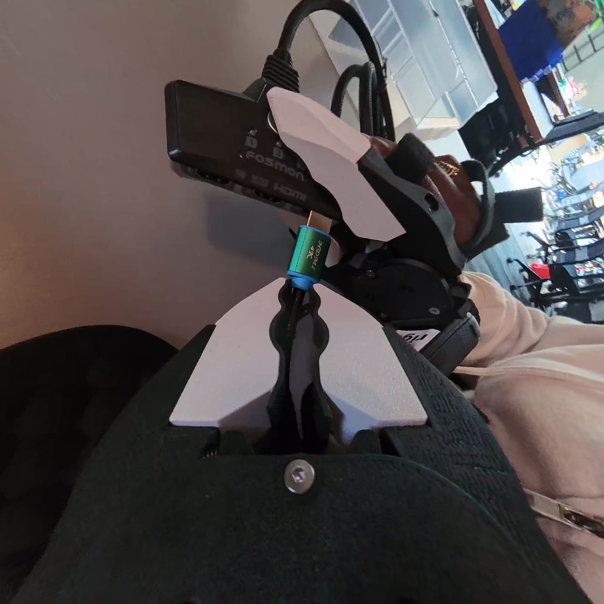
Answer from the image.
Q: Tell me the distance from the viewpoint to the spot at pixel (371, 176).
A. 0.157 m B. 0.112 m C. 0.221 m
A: B
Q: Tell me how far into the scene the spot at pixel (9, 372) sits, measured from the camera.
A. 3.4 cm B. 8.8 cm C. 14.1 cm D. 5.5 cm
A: B
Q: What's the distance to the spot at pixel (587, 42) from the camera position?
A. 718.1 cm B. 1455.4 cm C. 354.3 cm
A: C
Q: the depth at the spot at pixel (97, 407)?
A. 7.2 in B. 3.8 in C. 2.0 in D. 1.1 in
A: B
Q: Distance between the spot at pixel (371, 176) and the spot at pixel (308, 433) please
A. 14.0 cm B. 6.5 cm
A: A
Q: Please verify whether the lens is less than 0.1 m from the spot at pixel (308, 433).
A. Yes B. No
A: B
